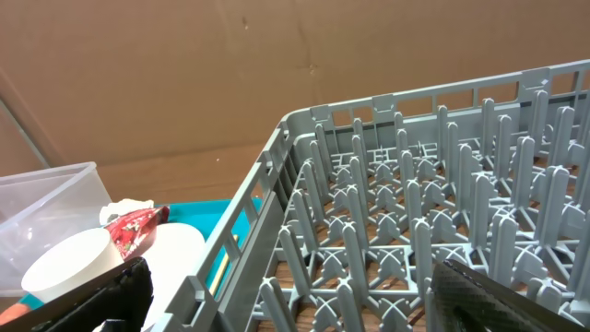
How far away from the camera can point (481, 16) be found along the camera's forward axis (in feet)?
1.546

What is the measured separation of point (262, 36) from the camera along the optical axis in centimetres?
56.1

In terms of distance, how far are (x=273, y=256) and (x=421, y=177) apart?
0.214 m

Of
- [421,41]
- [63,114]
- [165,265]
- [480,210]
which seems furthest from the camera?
[63,114]

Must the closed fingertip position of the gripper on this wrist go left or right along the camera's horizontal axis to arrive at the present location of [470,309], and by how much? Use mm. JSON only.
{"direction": "right", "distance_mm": 46}

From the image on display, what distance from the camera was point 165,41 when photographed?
60.7 cm

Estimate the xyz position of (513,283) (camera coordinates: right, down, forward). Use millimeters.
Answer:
(177, 96, 238)

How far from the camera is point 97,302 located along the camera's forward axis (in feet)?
0.226

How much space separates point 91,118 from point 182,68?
31.8 centimetres

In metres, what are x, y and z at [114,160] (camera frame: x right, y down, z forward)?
(-0.484, -0.013, 0.810)

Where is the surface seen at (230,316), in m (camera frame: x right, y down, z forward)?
(-0.050, 0.124, 0.243)

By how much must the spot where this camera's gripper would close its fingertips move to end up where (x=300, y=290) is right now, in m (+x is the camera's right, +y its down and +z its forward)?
(0.007, 0.080, 0.178)

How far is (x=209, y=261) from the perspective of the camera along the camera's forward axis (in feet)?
0.747

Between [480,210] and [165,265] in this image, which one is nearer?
[480,210]

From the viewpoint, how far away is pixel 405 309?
0.782 feet

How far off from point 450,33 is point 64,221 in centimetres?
67.4

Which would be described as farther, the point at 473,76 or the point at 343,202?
the point at 473,76

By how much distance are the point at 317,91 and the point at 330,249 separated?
1.185ft

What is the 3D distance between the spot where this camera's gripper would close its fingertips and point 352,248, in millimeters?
149

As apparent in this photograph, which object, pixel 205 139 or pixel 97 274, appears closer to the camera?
pixel 97 274

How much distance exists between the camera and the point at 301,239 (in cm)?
33.3

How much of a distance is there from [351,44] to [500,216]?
42.0 centimetres

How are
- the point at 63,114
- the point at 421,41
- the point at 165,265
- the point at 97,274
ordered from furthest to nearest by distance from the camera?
the point at 63,114 > the point at 421,41 > the point at 165,265 > the point at 97,274

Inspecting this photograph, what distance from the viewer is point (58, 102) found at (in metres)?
0.756

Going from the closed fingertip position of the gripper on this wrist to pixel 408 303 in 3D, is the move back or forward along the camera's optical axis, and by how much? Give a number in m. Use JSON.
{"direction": "forward", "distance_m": 0.142}

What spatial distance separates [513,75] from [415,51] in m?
0.175

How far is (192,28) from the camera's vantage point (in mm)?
582
